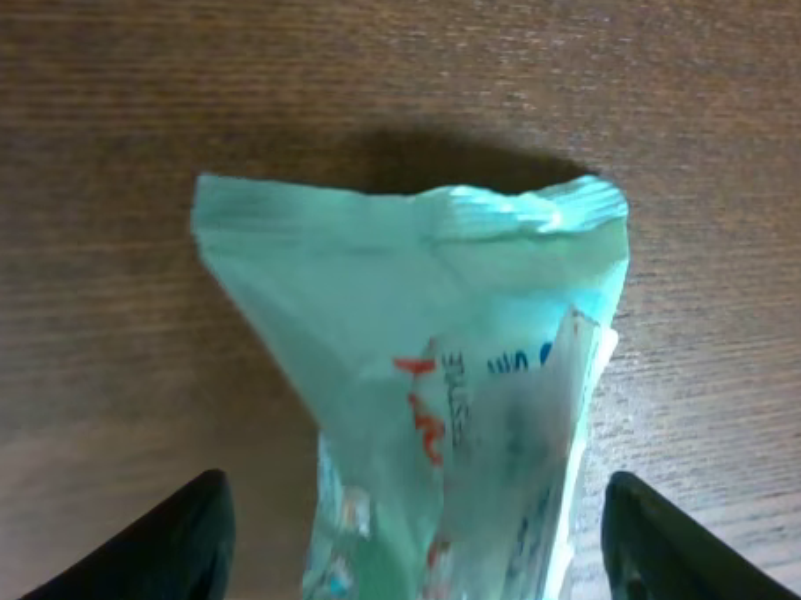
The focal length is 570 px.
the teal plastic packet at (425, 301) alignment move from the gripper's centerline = Right: 0.3 cm, up: 2.6 cm.
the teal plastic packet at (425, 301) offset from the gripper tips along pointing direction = 2.4 cm.
